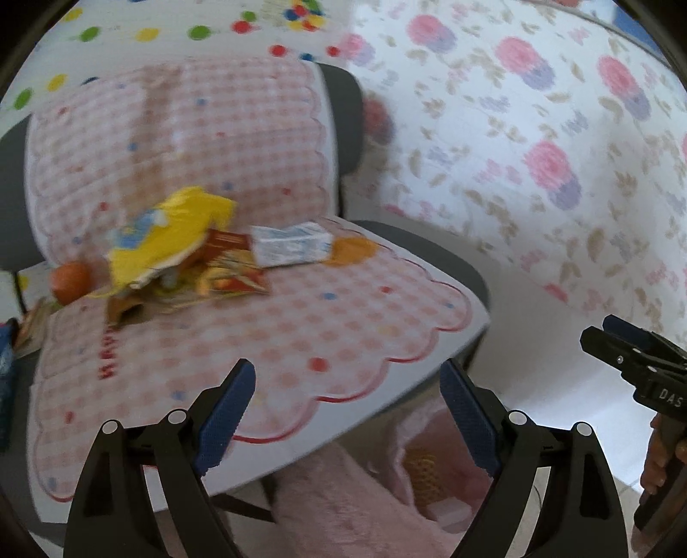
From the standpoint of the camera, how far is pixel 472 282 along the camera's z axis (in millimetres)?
368

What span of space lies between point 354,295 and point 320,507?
255 millimetres

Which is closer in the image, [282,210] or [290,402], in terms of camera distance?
[290,402]

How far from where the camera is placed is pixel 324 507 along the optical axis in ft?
0.71

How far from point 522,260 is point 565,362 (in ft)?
1.03

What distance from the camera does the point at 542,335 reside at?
548 millimetres

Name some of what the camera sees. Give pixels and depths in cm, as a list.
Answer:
- crumpled yellow bag [171,231]: 24.0 cm
- pink fluffy rug [335,506]: 21.6 cm
- pink checked cloth [343,326]: 27.4 cm

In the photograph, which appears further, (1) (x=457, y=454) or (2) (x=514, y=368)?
(2) (x=514, y=368)

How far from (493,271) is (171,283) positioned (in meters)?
0.67

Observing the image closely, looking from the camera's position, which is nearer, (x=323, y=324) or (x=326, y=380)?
(x=326, y=380)

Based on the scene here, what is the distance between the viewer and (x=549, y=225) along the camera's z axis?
450 millimetres

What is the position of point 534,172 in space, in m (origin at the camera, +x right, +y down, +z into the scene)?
(0.416, -0.266, 0.429)

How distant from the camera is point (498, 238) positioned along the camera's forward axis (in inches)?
21.93

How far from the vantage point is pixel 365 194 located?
0.79 metres

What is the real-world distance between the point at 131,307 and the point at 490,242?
2.310ft

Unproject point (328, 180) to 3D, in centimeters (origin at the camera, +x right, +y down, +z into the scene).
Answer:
(-3.6, -22.7, 50.0)

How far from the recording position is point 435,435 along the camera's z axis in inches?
16.68

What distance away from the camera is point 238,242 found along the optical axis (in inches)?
15.22
